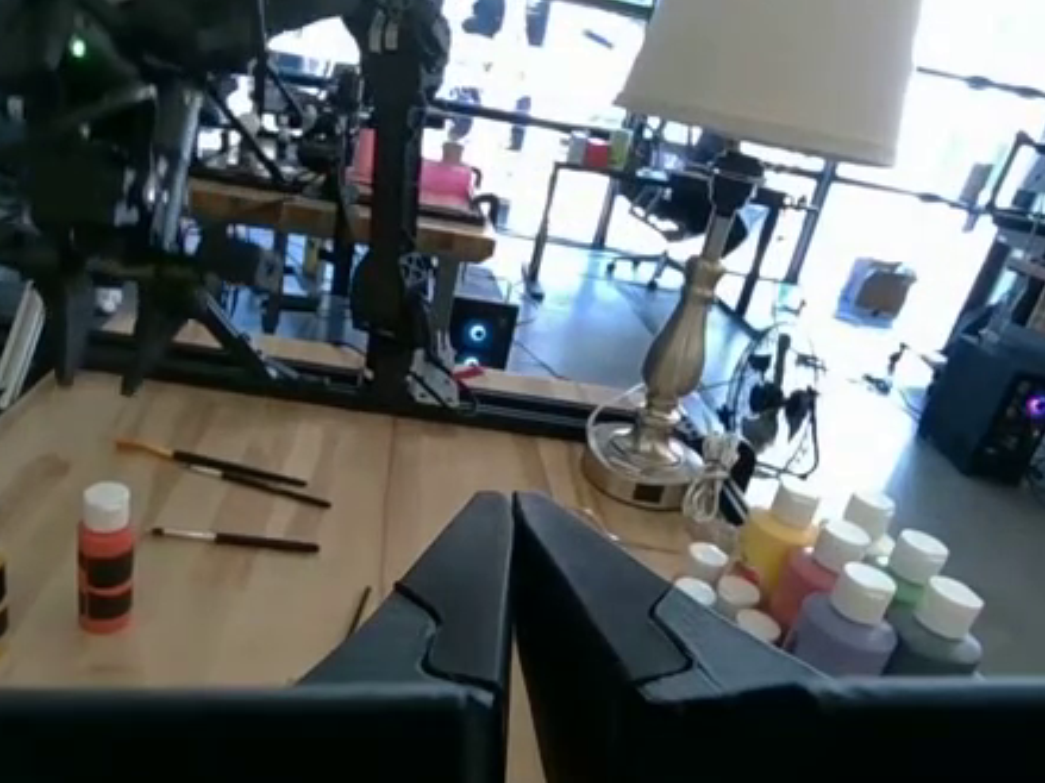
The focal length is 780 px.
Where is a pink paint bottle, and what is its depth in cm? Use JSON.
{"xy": [812, 572], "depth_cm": 46.4}
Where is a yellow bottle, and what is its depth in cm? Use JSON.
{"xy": [779, 531], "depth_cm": 50.3}
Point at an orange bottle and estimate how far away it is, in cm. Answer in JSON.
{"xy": [108, 558], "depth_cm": 48.0}
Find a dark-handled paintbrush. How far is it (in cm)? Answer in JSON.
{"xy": [234, 539], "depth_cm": 61.8}
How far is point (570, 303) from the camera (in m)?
4.23
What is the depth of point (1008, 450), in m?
3.23
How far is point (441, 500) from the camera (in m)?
0.73
